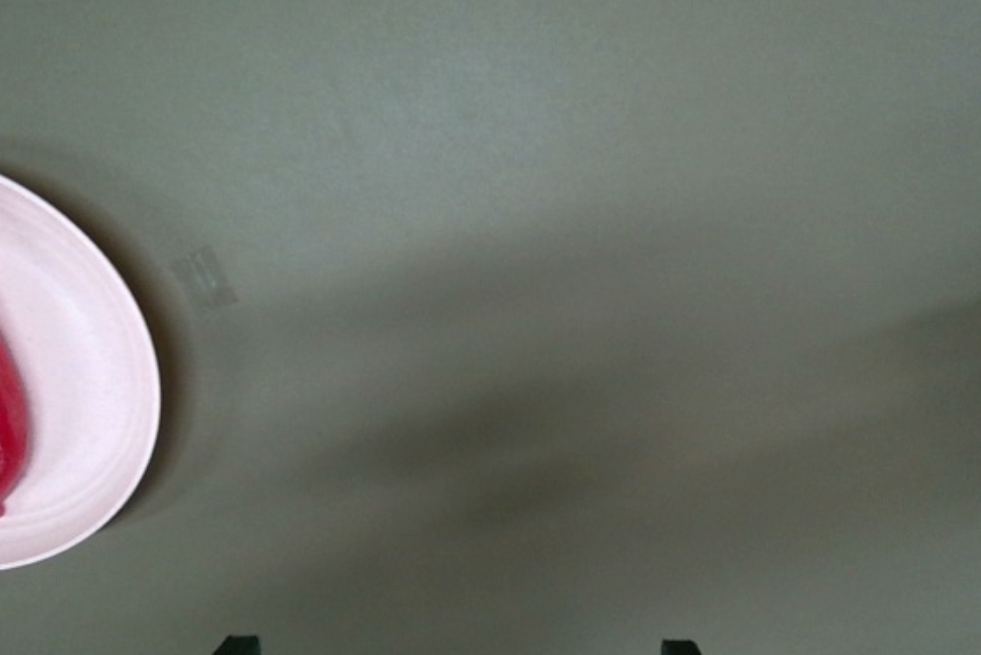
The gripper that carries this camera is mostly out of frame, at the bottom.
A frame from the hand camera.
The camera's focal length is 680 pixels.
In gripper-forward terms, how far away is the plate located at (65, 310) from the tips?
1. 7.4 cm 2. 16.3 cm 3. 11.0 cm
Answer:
2
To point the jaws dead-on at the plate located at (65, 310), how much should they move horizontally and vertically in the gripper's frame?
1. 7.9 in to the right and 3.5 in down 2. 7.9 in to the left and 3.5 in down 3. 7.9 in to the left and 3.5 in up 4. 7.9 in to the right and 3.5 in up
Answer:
3
